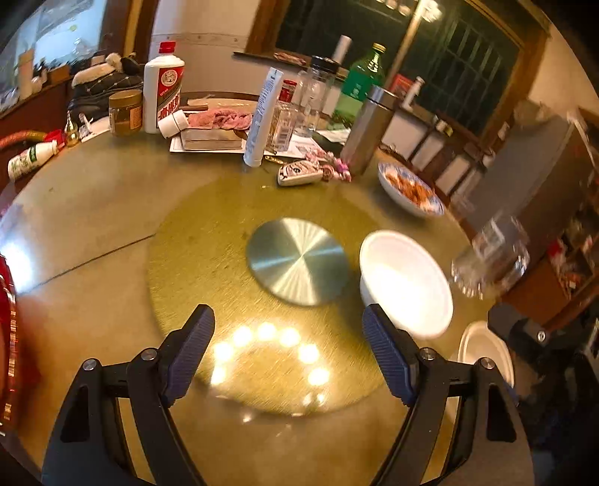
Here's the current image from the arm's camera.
Query: Is the spot at (119, 200) at a shallower depth than the spot at (425, 314)? (yes/no)
Result: No
Query: For the log: distance between the spot at (425, 314) and the spot at (316, 374)? No need to be exact. Answer in a sentence.
Result: The 3D distance between the spot at (425, 314) and the spot at (316, 374) comes to 0.14 meters.
Query: Tell me how far into the scene the spot at (172, 120) sits, measured from the camera. No need to be exact. Tell me briefly.
Result: The spot at (172, 120) is at a depth of 0.32 meters.
Query: Work out how far the spot at (444, 329) is from the camera's viewpoint. No need to be exact. Answer in a sentence.
Result: From the look of it, the spot at (444, 329) is 0.18 meters from the camera.
